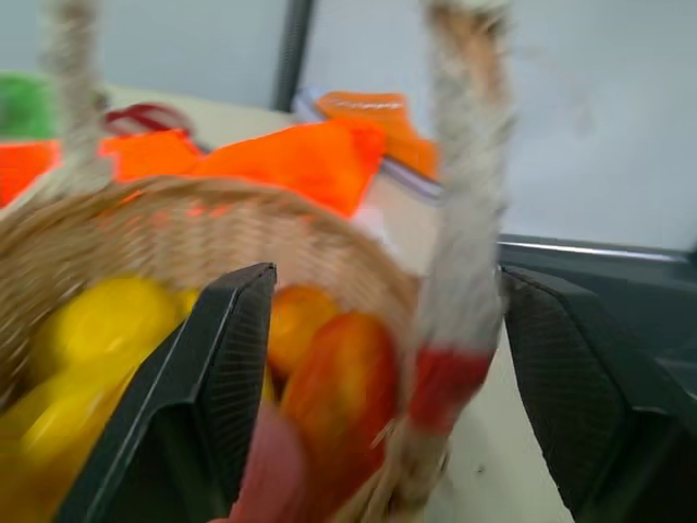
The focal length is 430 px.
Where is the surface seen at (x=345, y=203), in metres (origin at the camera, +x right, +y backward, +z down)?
(0.003, -0.461, -0.061)

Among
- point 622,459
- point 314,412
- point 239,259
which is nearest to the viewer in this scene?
point 622,459

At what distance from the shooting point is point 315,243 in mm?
243

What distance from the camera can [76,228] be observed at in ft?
0.667

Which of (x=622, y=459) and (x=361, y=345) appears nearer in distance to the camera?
(x=622, y=459)

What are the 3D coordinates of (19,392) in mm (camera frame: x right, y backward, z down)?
(-145, -190, 59)

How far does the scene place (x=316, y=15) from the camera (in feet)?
2.513

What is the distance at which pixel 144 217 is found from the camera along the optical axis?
0.224 metres

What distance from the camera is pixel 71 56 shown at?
6.28 inches

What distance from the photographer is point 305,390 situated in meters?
0.184

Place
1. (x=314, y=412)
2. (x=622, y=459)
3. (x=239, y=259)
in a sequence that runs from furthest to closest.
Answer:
(x=239, y=259), (x=314, y=412), (x=622, y=459)

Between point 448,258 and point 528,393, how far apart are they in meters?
0.030

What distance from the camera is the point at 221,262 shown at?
247mm

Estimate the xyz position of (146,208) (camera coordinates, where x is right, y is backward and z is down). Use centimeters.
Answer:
(-10.2, -22.2, -2.7)

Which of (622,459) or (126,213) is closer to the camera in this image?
(622,459)

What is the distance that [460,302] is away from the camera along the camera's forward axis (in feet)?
0.264

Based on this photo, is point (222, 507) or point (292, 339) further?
point (292, 339)

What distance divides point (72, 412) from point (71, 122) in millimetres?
114

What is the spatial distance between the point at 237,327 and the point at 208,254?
0.181m

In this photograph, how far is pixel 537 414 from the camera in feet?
0.257

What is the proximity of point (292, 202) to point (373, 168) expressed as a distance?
294mm

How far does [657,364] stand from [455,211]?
39 millimetres

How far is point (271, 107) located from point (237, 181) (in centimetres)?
65.5
